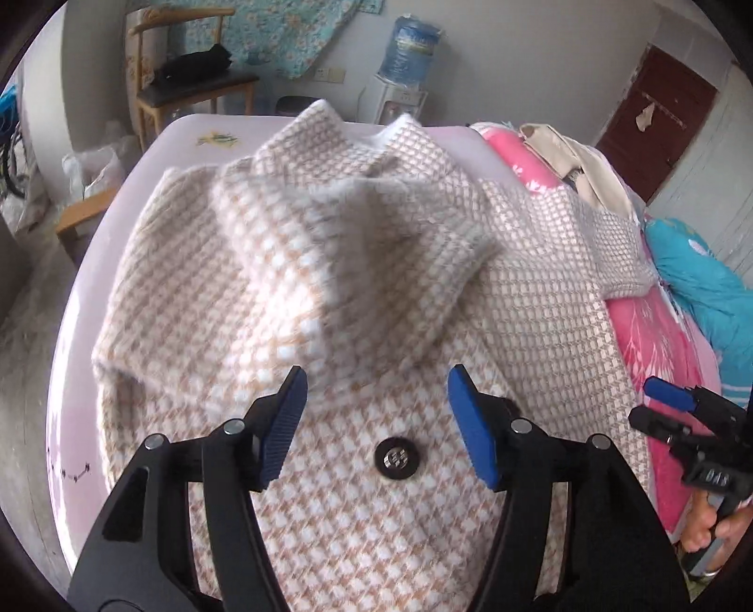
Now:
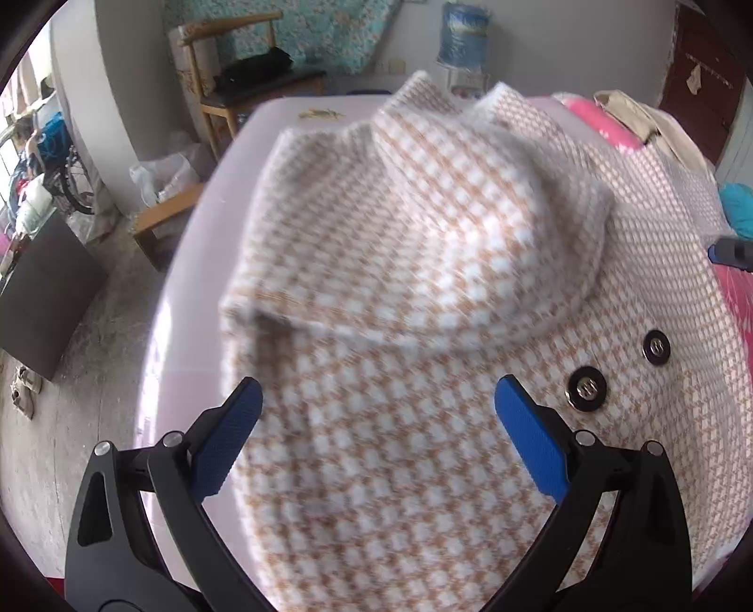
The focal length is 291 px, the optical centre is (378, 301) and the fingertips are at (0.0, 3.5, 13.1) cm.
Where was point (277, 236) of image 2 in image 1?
[131, 297]
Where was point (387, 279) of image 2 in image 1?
[207, 347]
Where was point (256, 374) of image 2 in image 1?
[116, 415]
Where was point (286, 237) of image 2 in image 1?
[137, 300]
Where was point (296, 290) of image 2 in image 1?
[136, 354]
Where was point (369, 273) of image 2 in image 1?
[194, 340]
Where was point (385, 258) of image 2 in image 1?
[213, 324]
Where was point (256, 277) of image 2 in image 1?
[110, 338]
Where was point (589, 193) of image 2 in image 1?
[457, 247]
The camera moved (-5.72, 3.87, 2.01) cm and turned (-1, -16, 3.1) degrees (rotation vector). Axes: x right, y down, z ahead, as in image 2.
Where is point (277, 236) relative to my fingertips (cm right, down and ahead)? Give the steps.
Match in image 1: (131, 297)
Lens distortion: too large to triangulate
Estimated depth: about 16.2 cm
Right of the camera: about -5.9 cm
Down from the camera: about -3.9 cm
Offset = (right, down, depth) - fingertips = (-5.9, -3.9, 16.2) - (0.0, 3.5, 13.1) = (-5.9, -7.4, 3.1) cm
Between the fingers? no
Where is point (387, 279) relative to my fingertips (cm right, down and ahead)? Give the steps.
Match in image 1: (207, 347)
Lens distortion: too large to triangulate
Estimated depth: about 14.3 cm
Right of the camera = (x - centre x) * depth / focal length = (387 - 378) * 14.3 / 291 = 0.4 cm
Down from the camera = (y - centre y) * depth / focal length = (279 - 301) * 14.3 / 291 = -1.1 cm
Offset = (right, down, depth) - fingertips = (0.4, -1.1, 14.3) - (0.0, 3.5, 13.1) = (0.4, -4.6, 1.2) cm
Between the fingers? no
